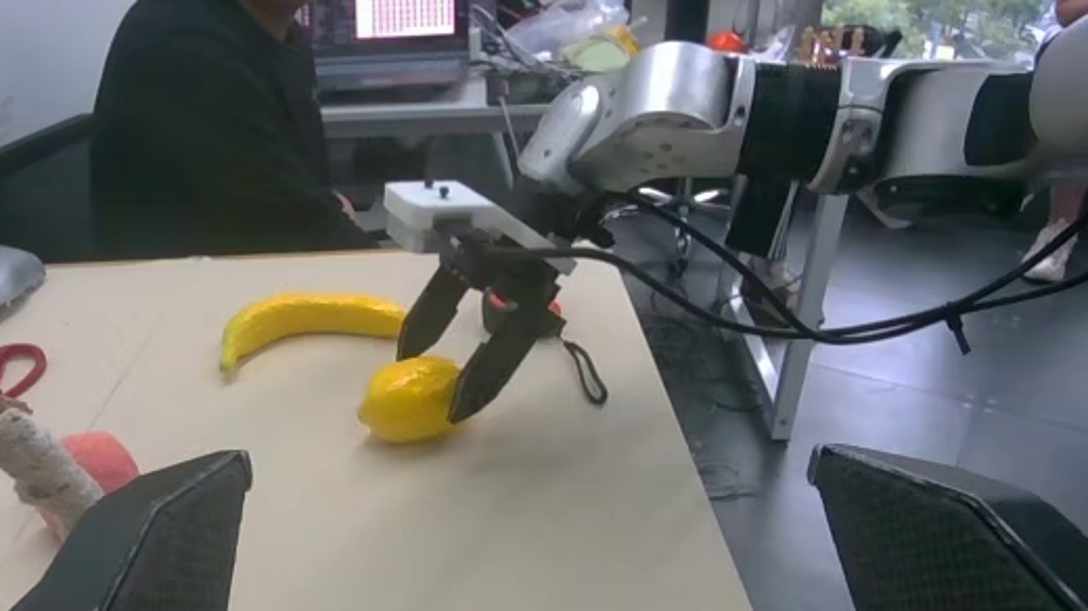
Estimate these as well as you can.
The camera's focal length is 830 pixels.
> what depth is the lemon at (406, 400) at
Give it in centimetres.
48.1
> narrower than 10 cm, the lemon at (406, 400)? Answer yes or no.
Yes.
